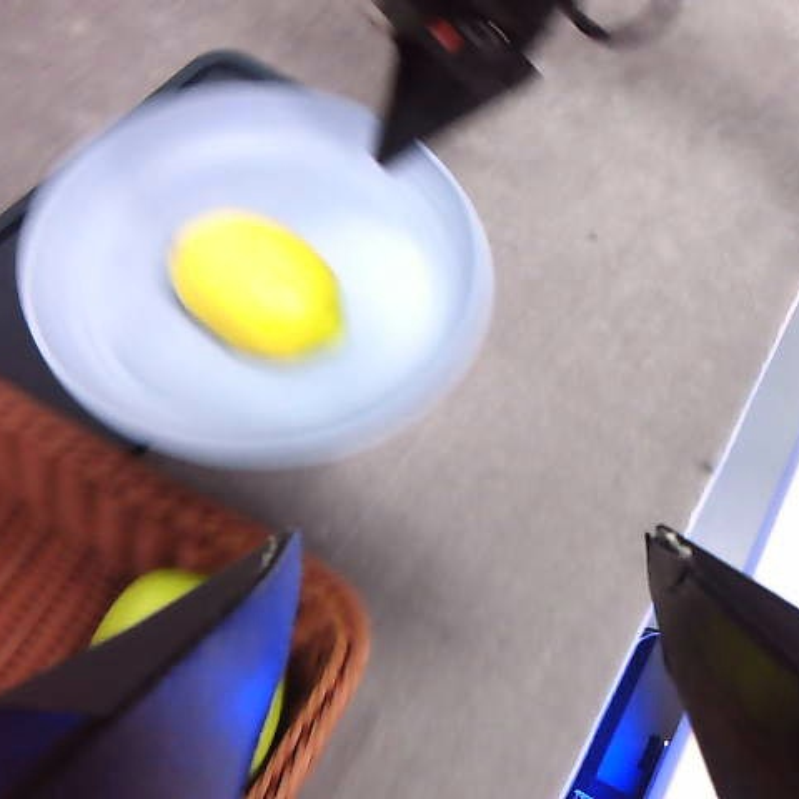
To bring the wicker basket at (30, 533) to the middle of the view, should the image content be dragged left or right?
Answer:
right
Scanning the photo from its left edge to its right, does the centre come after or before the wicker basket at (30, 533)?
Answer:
after
